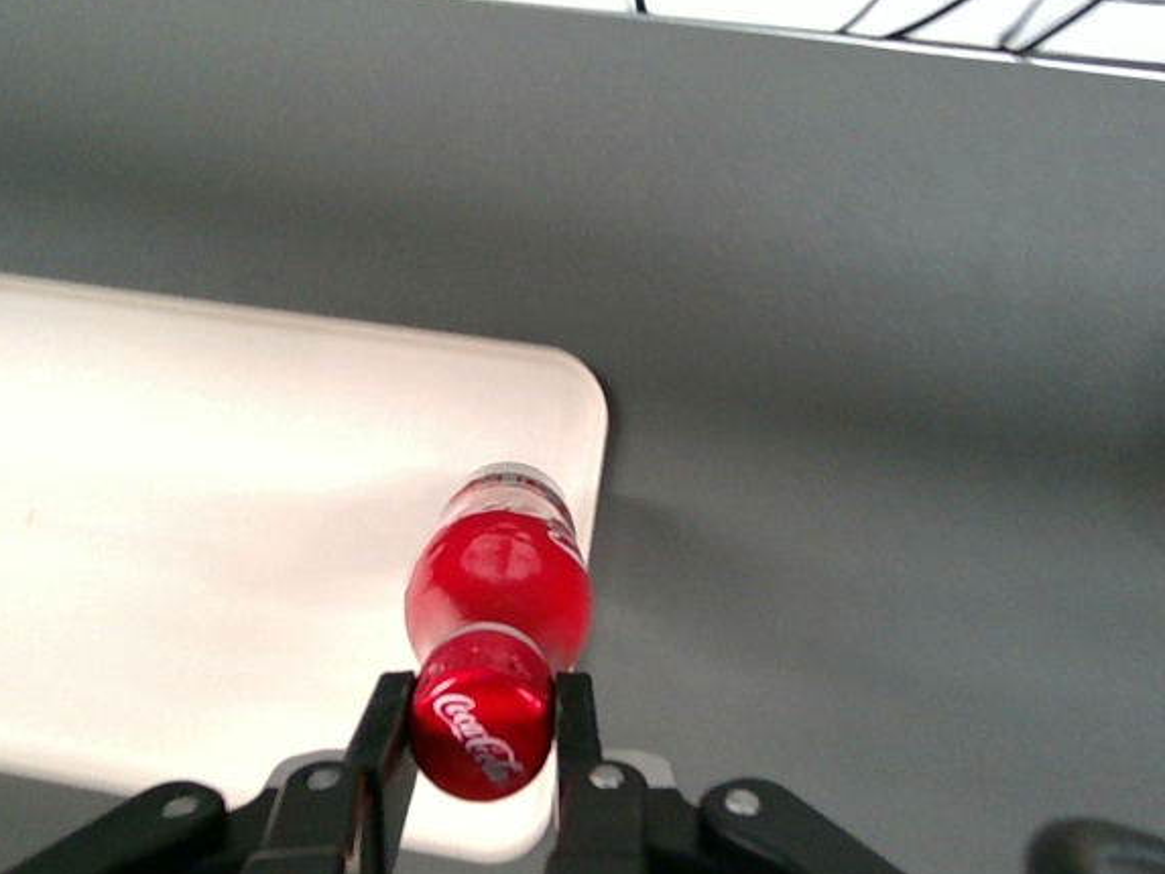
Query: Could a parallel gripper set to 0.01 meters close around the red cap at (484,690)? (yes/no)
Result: No.
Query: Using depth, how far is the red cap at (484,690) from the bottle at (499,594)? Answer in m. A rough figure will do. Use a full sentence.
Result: A string stretched from the red cap at (484,690) to the bottle at (499,594) would measure 0.04 meters.
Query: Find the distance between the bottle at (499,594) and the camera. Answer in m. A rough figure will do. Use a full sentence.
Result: The camera is separated from the bottle at (499,594) by 0.18 meters.
